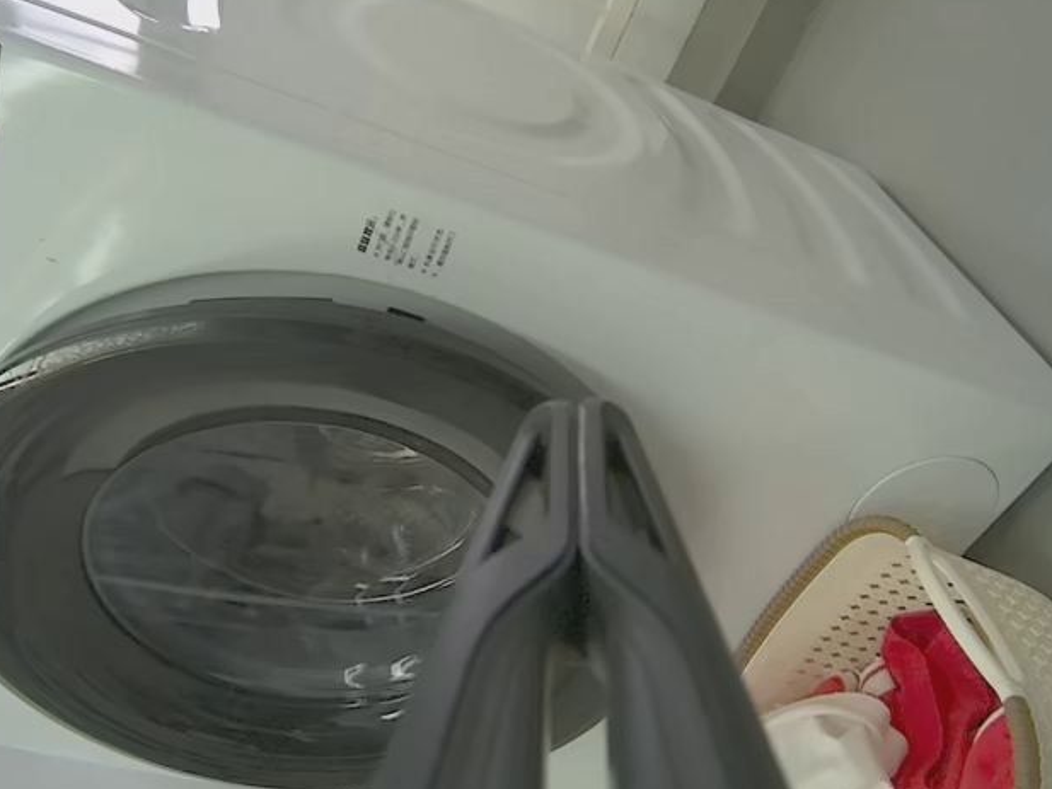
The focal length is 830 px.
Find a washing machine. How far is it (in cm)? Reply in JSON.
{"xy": [190, 218], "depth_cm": 42.6}
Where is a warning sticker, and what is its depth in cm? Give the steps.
Pixel: (403, 244)
Edges: (363, 227), (448, 255)
Apparent size = √((448 − 363)² + (255 − 227)²) = 89 px
Physical size ≈ 4.6 cm
Depth = focal length × physical size ÷ apparent size = 830 × 4.6 ÷ 89 = 42.9 cm
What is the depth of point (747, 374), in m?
0.48
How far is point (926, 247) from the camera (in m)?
0.67
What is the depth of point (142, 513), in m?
0.53
